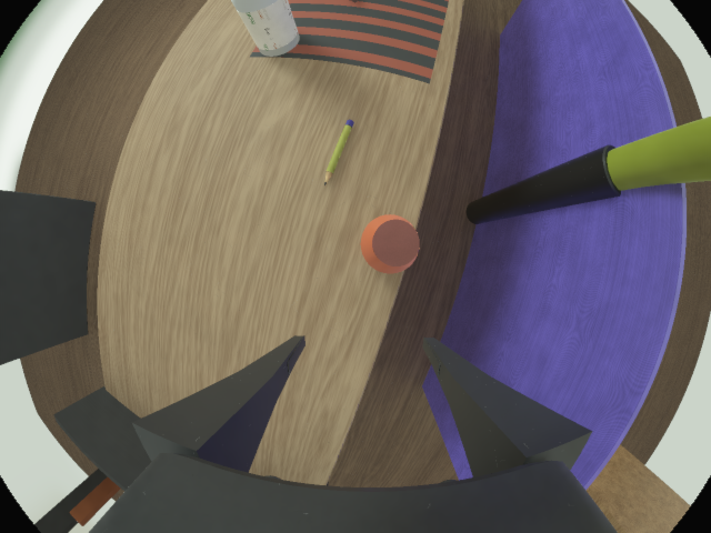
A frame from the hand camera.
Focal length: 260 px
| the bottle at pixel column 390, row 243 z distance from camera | 16.0 centimeters |
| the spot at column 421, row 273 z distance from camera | 89.2 centimeters |
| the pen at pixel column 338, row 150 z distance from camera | 26.7 centimeters |
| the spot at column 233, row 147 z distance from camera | 27.9 centimeters |
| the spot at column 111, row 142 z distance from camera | 89.9 centimeters |
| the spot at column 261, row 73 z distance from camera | 27.0 centimeters |
